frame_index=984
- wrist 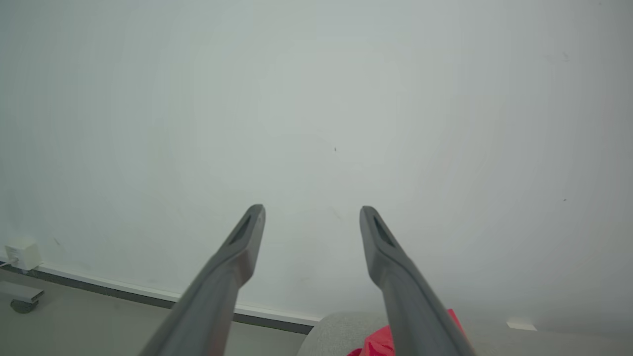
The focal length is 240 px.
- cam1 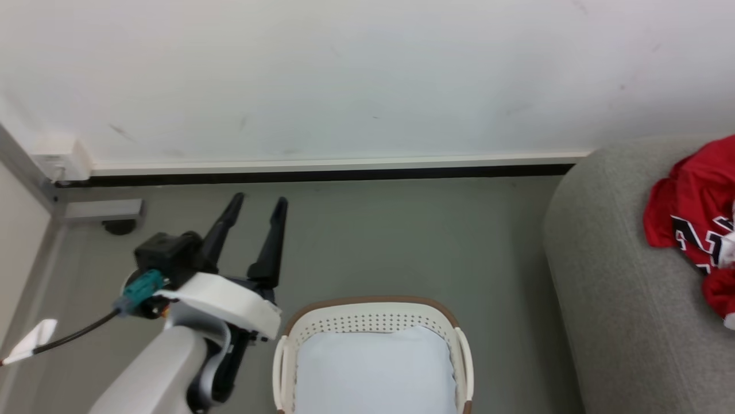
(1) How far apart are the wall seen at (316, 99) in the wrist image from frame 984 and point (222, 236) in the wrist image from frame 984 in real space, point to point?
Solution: 17.3 inches
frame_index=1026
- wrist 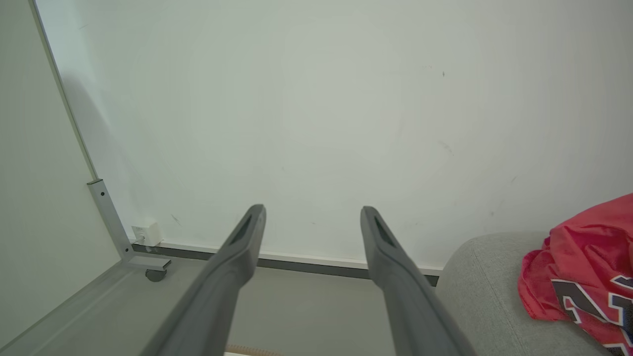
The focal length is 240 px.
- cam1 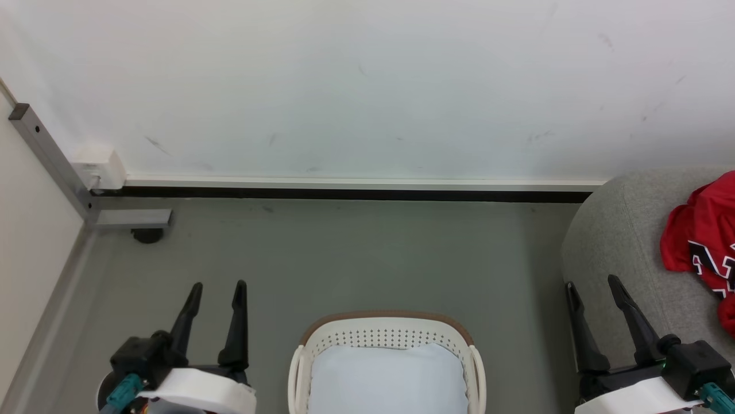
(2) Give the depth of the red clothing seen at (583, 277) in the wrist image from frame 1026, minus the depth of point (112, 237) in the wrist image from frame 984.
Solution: -19.7 inches
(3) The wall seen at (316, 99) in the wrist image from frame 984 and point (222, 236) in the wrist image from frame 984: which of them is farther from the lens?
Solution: point (222, 236) in the wrist image from frame 984
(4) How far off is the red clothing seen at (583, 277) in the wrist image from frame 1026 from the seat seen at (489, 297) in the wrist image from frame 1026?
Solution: 4.3 inches
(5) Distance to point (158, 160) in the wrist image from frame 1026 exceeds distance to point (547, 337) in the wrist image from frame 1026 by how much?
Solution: 22.8 inches
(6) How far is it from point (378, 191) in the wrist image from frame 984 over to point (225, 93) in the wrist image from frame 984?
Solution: 16.3 inches
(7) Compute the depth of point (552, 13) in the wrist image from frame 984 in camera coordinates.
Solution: 16.2 inches
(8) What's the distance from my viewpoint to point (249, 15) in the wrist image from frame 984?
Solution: 18.8 inches
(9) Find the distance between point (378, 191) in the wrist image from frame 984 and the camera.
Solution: 22.6 inches
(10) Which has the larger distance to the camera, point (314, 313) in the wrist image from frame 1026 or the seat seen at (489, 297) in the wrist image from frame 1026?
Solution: point (314, 313) in the wrist image from frame 1026
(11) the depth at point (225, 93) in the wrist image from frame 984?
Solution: 21.2 inches
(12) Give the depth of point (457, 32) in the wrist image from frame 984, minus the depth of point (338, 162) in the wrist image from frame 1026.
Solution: -8.4 inches
